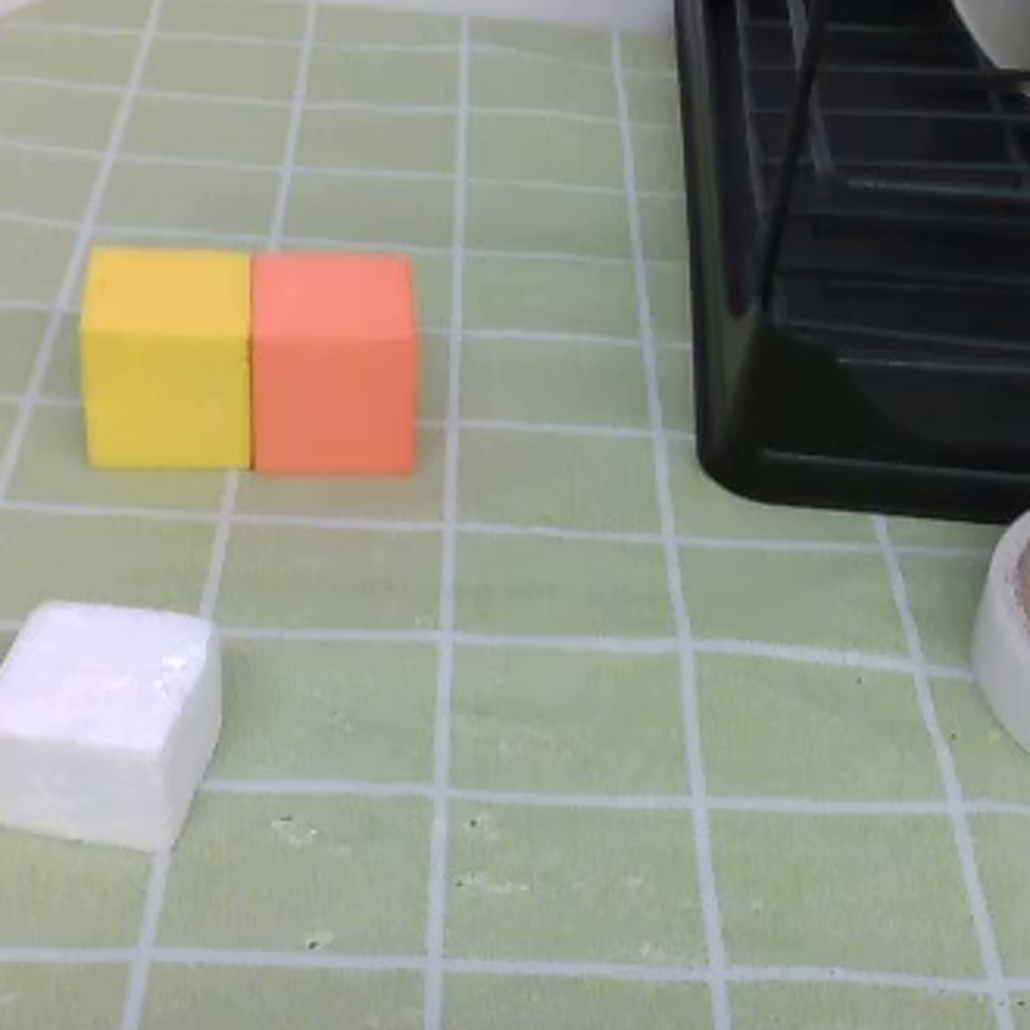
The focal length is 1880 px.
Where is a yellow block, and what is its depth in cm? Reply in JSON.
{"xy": [170, 351], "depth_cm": 40.0}
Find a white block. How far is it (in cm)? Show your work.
Position in the image: (98, 725)
Edge pixels: (78, 841), (117, 607)
Apparent size = √((117 − 78)² + (841 − 607)²) = 237 px
Physical size ≈ 4.3 cm
Distance from the camera = focal length × physical size ÷ apparent size = 1880 × 4.3 ÷ 237 = 34.1 cm
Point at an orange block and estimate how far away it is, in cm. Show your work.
Position in the image: (335, 357)
Edge pixels: (335, 254), (335, 472)
Apparent size = 472 − 254 = 218 px
Physical size ≈ 4.9 cm
Distance from the camera = focal length × physical size ÷ apparent size = 1880 × 4.9 ÷ 218 = 42.3 cm
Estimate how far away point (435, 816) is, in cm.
34.4
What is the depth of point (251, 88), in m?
0.573
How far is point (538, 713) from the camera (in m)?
0.367
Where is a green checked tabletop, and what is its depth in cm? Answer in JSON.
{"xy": [504, 928], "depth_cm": 32.5}
